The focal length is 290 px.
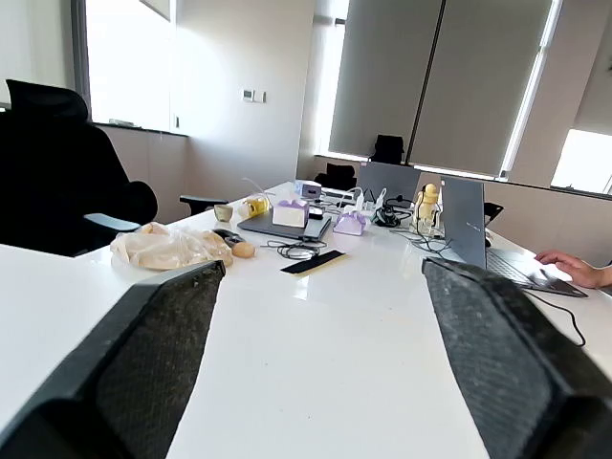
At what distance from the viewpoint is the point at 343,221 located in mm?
933

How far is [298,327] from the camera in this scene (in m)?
0.406

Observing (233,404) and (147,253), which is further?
(147,253)

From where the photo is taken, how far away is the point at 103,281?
17.33 inches

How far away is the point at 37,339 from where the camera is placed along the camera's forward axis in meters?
0.311

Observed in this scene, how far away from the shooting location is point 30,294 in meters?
0.384

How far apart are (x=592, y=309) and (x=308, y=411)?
69.6 centimetres

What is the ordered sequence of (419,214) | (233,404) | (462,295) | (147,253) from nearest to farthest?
(462,295)
(233,404)
(147,253)
(419,214)

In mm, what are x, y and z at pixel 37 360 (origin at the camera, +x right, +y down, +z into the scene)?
(-277, 111, 287)

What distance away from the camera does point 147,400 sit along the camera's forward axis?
6.0 cm

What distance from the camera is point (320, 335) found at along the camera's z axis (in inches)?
15.60

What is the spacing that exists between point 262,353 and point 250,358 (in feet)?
0.053

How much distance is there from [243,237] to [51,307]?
41.3 cm

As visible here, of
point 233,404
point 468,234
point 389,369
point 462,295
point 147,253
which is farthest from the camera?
point 468,234

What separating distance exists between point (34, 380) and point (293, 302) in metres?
0.303

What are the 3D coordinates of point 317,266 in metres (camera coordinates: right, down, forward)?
(0.004, 0.039, 0.630)

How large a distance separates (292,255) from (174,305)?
0.595 metres

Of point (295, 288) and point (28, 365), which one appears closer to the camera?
point (28, 365)

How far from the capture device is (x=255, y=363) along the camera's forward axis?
32.8 centimetres

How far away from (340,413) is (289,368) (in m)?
0.075

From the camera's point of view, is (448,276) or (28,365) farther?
(28,365)

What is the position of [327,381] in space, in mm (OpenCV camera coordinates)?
(13, 146, 321)

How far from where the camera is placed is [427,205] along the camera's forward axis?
3.391 ft
